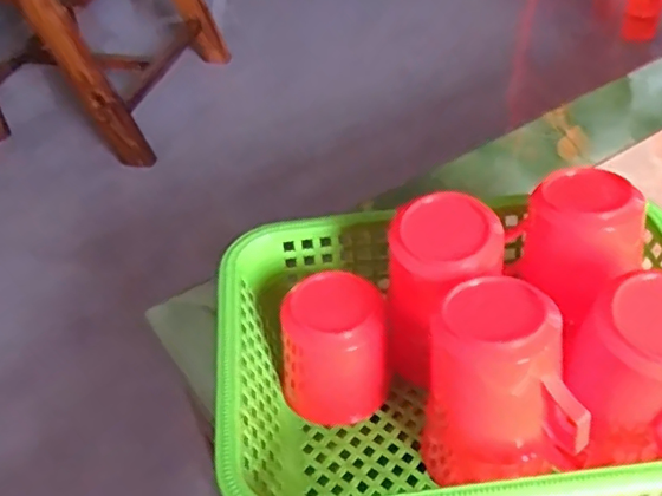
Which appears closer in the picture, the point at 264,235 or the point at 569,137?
the point at 264,235

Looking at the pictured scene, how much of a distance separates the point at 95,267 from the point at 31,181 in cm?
33.1

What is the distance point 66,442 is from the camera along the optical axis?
40.08 inches

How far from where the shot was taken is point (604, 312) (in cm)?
34.6

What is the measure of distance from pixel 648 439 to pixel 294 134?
133.7 centimetres

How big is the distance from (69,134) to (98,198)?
0.640 ft

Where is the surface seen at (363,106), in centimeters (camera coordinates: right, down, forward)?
(7.7, -33.5, 160.9)

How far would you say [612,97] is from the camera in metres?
0.710

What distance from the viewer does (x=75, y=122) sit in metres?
1.609

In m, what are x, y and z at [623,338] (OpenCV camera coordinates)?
(0.146, 0.045, 0.339)

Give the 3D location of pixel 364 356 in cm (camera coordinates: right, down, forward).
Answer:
(2.0, 6.5, 40.7)

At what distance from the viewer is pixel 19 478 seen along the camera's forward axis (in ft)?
3.290

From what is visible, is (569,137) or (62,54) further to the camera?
(62,54)

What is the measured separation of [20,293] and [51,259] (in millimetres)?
97

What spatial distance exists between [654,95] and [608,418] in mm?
466

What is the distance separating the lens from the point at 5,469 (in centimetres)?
102.0

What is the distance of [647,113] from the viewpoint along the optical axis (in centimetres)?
68.7

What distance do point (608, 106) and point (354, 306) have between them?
1.429 feet

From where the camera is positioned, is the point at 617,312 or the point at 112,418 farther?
the point at 112,418

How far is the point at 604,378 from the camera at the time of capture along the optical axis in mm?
360

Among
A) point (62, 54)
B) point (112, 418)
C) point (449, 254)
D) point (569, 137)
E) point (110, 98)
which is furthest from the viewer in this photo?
point (62, 54)

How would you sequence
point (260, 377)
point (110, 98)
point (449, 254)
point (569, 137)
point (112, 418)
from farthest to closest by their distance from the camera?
point (110, 98) → point (112, 418) → point (569, 137) → point (260, 377) → point (449, 254)

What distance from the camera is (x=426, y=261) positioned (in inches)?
15.00
